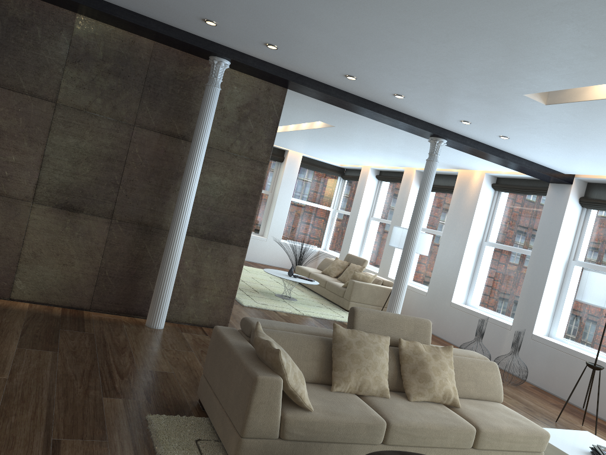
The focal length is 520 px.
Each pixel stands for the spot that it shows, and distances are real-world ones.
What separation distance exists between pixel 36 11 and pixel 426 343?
4.71 metres

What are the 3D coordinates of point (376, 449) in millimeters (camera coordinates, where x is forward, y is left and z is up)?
(3427, -477, -1451)

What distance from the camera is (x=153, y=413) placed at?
11.6ft

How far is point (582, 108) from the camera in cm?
444

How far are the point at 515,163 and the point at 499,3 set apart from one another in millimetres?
4412

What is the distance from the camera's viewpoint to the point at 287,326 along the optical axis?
3.98 m

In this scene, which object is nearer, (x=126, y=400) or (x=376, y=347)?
(x=126, y=400)

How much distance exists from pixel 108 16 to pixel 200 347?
3298 mm

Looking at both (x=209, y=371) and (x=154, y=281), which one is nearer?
(x=209, y=371)

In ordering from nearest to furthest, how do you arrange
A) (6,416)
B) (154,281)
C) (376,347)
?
(6,416) → (376,347) → (154,281)

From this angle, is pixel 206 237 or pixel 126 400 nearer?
pixel 126 400

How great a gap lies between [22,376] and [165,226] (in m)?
2.40

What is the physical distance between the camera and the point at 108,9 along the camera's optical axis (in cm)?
484

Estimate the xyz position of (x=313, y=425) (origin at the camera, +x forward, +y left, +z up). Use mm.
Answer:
(3203, -67, -1208)

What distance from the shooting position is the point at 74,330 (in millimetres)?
4815

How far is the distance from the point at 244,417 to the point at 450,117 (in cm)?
419

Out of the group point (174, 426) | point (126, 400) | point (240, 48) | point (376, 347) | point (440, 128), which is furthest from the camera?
point (440, 128)

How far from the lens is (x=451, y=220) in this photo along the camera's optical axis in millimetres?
9675

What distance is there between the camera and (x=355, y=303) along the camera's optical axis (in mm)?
9497

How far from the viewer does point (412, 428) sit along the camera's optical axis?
3519 millimetres

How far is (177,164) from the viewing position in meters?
5.69

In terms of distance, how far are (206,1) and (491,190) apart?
6.62 metres

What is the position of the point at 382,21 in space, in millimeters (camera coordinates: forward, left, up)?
(3686, -555, 1445)
